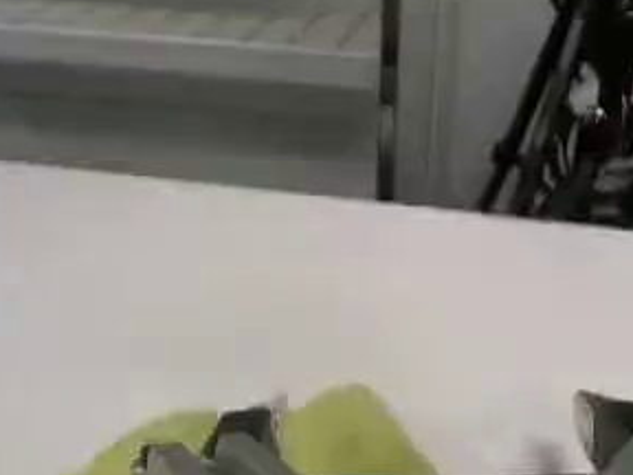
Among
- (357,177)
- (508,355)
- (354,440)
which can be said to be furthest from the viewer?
(357,177)

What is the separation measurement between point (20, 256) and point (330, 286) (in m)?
0.137

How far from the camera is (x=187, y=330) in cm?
28.7

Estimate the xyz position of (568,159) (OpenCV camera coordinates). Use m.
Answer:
(0.310, -0.096, 0.866)

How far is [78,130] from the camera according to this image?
133.9 centimetres

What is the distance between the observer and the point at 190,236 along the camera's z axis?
34.9 centimetres

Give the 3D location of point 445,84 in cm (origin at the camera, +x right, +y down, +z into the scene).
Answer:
(23.3, -27.2, 129.5)

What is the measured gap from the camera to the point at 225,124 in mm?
1260

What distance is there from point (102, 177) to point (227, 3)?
0.643 metres

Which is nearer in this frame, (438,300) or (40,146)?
(438,300)

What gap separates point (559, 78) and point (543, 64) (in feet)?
0.642

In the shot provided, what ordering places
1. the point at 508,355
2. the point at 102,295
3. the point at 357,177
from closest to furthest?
the point at 508,355 → the point at 102,295 → the point at 357,177

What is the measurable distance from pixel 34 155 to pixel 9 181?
105.8cm

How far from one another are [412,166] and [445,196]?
0.464ft

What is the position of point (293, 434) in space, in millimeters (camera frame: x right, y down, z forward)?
(-7, 64, 237)

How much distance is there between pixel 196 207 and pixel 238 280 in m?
0.069

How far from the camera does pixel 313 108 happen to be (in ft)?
3.935

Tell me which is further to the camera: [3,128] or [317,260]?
[3,128]

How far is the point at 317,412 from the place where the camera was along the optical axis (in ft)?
0.798

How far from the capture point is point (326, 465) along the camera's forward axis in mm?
226

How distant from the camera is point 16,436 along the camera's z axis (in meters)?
0.242

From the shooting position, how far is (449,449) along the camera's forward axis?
0.228 metres

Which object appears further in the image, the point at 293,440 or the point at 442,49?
the point at 442,49
